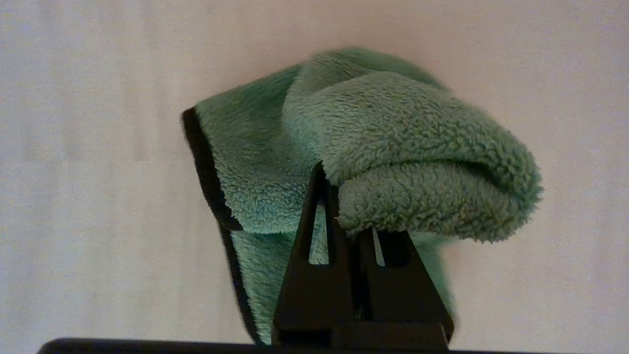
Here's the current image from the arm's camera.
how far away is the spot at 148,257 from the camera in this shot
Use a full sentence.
Along the camera's viewing axis, the spot at 148,257 is 162 mm out.
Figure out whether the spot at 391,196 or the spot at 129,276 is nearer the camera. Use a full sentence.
Of the spot at 129,276 and the spot at 391,196, nearest the camera position is the spot at 391,196.
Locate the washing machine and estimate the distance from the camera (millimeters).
This photo doesn't show any washing machine.
